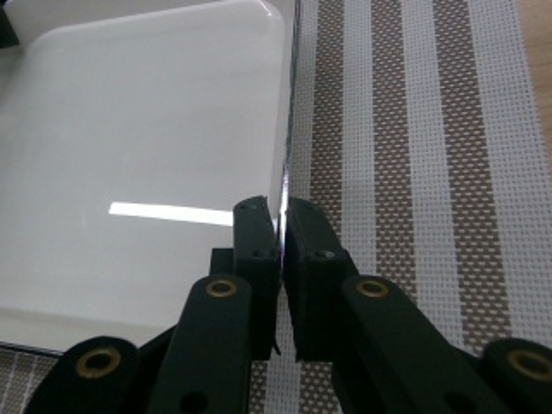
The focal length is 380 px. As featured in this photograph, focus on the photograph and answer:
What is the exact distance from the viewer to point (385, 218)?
12.7cm

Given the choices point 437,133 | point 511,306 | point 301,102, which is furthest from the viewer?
point 301,102

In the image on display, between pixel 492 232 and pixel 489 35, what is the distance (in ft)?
0.237

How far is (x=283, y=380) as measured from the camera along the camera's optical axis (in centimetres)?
12.0

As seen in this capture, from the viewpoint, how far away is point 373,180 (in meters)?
0.133

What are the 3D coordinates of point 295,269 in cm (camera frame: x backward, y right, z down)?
(-7.9, 0.4, 1.3)

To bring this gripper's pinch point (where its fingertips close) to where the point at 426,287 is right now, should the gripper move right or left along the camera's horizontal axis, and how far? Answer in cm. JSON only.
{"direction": "right", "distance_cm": 4.6}

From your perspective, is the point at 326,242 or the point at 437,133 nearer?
the point at 326,242

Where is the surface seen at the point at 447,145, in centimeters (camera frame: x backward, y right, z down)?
(-12.9, 5.6, -2.0)

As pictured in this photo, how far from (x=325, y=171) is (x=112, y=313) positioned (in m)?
0.097

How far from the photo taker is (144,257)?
0.144 metres

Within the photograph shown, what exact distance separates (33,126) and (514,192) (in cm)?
21.0

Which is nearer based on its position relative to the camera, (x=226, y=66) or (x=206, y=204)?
(x=206, y=204)

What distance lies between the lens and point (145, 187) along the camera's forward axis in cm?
15.8

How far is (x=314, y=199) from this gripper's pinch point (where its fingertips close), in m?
0.031

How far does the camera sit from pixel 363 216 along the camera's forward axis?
13.0cm

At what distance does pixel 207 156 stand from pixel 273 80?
43 millimetres

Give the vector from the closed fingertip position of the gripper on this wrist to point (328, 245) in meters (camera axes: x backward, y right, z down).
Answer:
(0.034, 0.012, 0.002)

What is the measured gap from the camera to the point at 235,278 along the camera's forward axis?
7.3cm

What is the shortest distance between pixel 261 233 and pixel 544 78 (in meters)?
0.108

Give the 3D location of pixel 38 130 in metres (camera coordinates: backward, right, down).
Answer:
(-0.181, -0.121, -0.039)

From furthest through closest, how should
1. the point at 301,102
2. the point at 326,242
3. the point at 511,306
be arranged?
the point at 301,102 → the point at 511,306 → the point at 326,242

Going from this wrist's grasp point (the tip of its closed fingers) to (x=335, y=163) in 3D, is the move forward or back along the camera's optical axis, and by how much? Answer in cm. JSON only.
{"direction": "forward", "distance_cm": 2.8}

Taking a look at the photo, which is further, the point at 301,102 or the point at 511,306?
the point at 301,102

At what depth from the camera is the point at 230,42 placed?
171mm

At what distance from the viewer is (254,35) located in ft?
0.556
